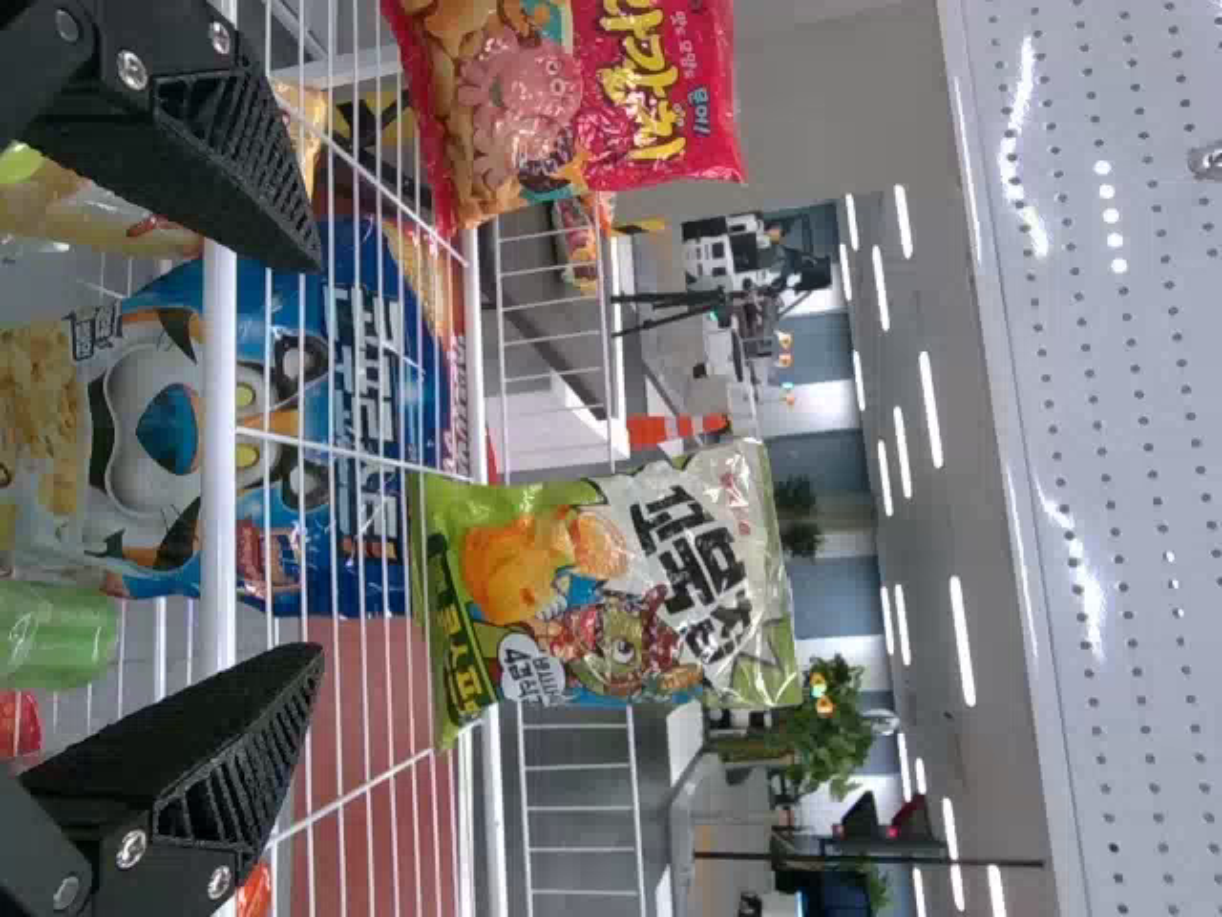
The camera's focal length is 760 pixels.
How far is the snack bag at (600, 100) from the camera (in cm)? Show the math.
Real size ≈ 21.6 cm
Endpoints: (419, 115), (732, 90)
Size in pixels = √((732 - 419)² + (115 - 90)²) = 314 px
Distance from the camera = focal length · real size / size in pixels = 760 · 21.6 / 314 = 52.3 cm
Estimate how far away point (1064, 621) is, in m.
0.426
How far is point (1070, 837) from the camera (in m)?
0.410
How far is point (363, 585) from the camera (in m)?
0.478
